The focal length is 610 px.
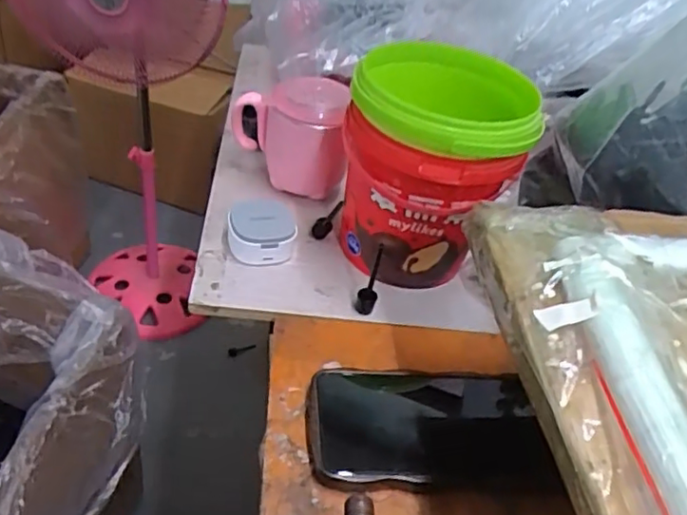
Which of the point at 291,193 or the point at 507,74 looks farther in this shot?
the point at 291,193

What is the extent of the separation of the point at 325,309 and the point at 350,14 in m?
0.319

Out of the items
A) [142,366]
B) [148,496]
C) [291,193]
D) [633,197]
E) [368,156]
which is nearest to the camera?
[633,197]

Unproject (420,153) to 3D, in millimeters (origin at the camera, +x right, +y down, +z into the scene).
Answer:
(50, -68, 406)

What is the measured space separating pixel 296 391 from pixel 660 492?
227 mm

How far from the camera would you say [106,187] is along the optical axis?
166.8 cm

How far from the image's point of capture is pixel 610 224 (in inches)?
13.27

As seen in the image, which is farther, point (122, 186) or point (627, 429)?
point (122, 186)

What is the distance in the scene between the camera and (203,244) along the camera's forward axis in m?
0.492

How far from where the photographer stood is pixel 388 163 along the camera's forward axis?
16.76 inches

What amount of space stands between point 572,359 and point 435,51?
290 millimetres

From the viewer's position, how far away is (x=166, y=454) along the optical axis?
45.24 inches

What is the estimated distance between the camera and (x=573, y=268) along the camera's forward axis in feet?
0.992

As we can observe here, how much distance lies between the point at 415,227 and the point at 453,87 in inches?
4.79

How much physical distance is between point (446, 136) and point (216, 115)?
4.131ft

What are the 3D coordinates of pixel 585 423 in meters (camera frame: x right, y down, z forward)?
(0.095, 0.065, 0.247)

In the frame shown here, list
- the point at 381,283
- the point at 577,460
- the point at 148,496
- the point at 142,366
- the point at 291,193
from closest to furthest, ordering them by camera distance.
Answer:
the point at 577,460, the point at 381,283, the point at 291,193, the point at 148,496, the point at 142,366

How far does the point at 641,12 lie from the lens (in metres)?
0.504

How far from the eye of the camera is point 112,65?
0.990 m

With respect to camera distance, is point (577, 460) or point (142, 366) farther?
point (142, 366)

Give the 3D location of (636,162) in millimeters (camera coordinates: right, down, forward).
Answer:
(180, -59, 392)

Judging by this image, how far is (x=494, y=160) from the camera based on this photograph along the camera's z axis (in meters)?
0.412

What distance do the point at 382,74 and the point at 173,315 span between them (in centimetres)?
100.1
